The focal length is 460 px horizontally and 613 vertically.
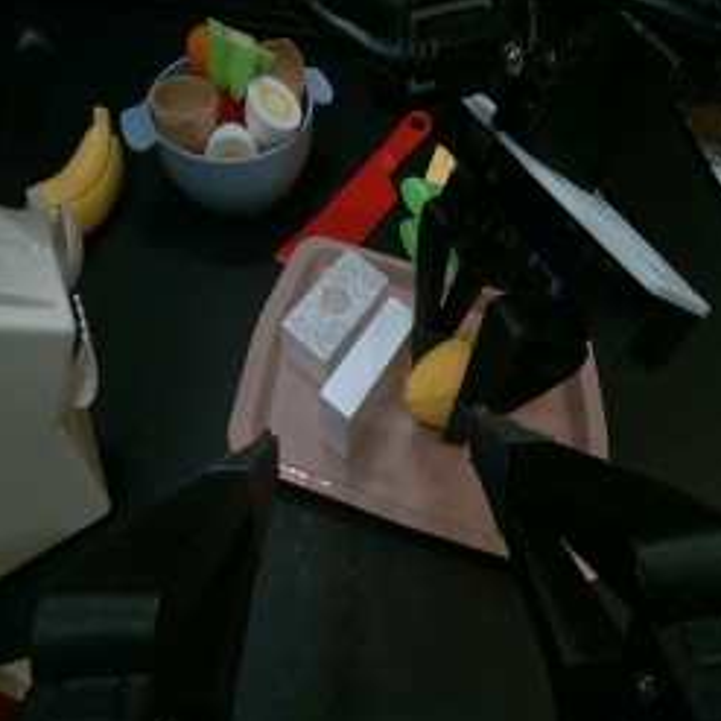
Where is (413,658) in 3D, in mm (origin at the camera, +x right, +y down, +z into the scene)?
(26, 111, 225)

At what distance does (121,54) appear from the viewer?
0.460 m

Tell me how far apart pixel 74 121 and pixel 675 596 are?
48.8 centimetres

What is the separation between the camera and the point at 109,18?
0.488 meters

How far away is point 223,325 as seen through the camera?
1.023 feet

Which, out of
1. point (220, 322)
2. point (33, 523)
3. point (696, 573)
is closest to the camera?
point (696, 573)

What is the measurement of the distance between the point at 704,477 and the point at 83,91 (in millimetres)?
554

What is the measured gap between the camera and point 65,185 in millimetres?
323

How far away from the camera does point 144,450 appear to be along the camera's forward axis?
0.265 meters

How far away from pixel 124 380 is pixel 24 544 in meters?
0.088

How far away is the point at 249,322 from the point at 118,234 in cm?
12.0

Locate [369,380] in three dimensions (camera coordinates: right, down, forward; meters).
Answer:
(0.005, 0.009, 0.253)

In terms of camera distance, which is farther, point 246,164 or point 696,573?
point 246,164

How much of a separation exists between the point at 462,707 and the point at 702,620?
6.83 inches

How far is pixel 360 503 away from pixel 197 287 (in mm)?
169

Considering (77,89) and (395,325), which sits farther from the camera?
(77,89)

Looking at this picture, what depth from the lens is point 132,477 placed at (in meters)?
0.257

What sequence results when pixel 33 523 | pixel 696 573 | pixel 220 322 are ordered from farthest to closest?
pixel 220 322
pixel 33 523
pixel 696 573

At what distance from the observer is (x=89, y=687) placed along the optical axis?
6.9cm

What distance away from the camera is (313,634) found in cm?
22.6

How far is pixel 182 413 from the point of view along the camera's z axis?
27.8 centimetres

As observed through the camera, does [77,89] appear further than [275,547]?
Yes

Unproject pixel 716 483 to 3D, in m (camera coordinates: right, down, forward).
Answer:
(0.229, 0.059, 0.287)
